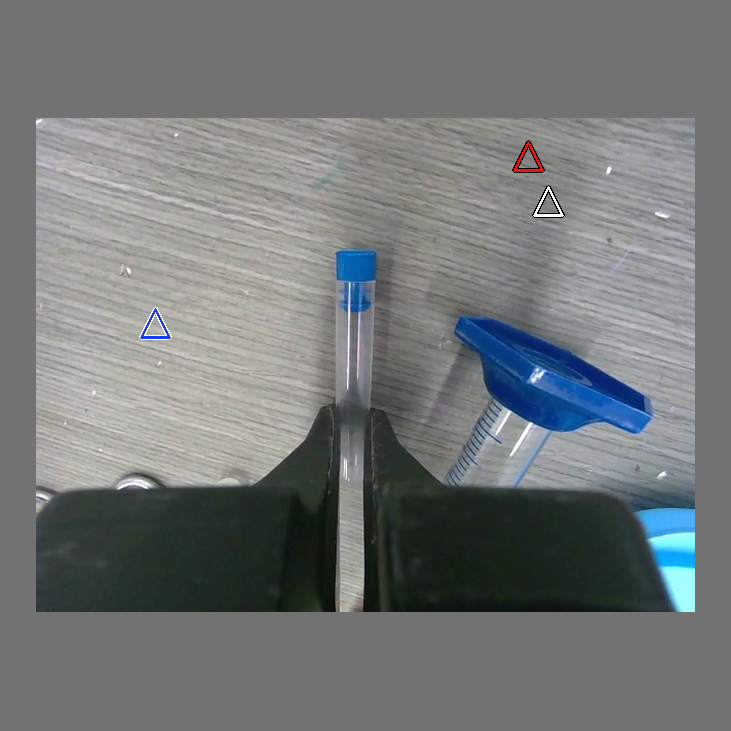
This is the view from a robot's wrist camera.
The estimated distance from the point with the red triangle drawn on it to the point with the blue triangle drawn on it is 139 mm.
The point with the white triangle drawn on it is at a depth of 125 mm.
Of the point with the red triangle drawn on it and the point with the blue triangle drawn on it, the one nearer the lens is the point with the red triangle drawn on it.
